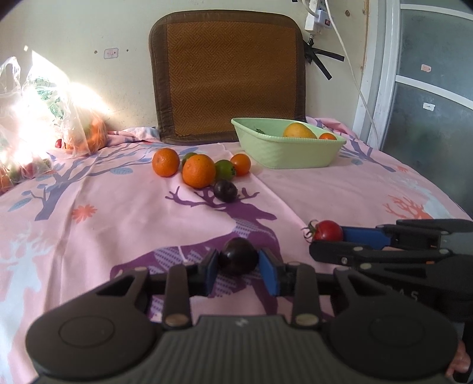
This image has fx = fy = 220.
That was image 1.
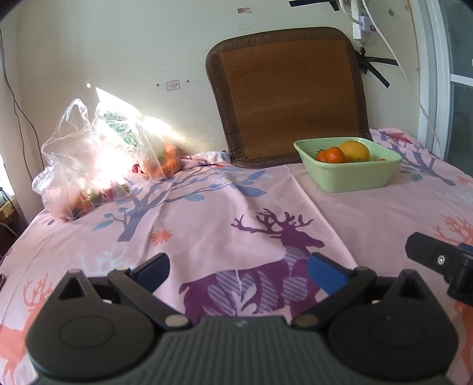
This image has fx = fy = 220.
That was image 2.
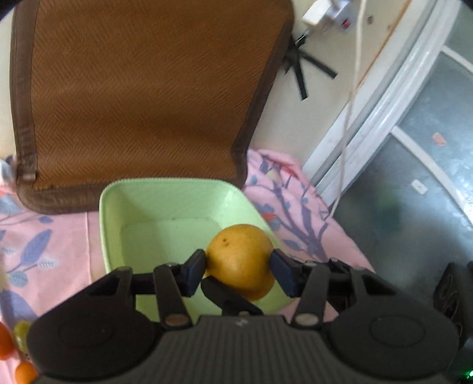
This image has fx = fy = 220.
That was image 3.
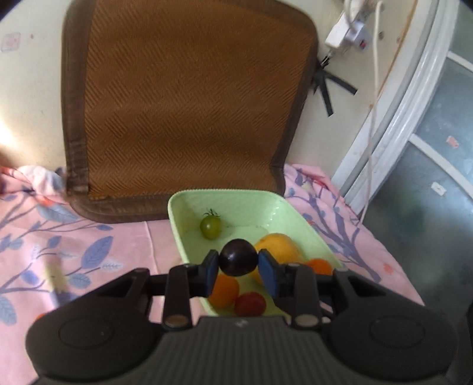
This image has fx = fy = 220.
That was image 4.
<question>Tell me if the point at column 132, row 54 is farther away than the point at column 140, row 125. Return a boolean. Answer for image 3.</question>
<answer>False</answer>
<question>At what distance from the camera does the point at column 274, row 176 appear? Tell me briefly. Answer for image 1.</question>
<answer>Approximately 30.5cm.</answer>
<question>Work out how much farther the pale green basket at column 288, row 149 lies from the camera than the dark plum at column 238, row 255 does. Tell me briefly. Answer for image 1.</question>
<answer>Around 16.3cm, I think.</answer>
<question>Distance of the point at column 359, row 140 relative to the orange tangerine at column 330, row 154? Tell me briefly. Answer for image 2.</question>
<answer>Around 16.6cm.</answer>
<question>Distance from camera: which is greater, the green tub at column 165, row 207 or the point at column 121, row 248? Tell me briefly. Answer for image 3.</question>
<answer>The green tub at column 165, row 207 is further away.</answer>
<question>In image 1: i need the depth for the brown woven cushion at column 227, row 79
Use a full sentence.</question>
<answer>The camera is 45.8cm from the brown woven cushion at column 227, row 79.</answer>
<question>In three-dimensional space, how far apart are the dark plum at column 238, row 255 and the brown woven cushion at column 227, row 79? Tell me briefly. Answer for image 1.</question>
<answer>Looks like 45.4cm.</answer>
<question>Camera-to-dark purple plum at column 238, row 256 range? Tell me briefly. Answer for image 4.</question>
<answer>About 14.3cm.</answer>
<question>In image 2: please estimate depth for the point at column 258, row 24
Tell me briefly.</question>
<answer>The depth is 40.1cm.</answer>
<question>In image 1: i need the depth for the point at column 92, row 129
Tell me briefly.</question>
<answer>38.7cm.</answer>
